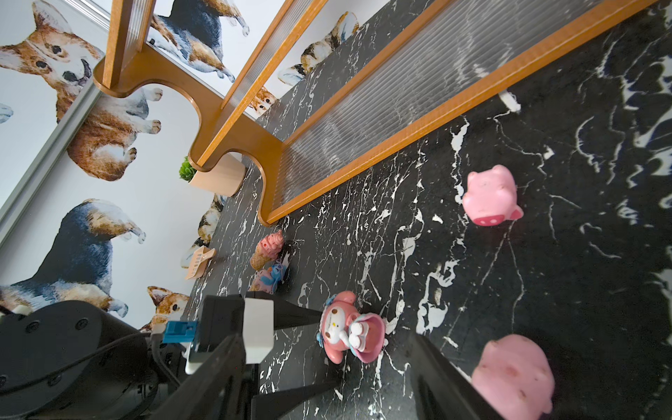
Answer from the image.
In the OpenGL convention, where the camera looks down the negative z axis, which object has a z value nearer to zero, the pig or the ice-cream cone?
The pig.
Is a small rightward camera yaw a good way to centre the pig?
Yes.
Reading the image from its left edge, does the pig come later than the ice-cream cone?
Yes.
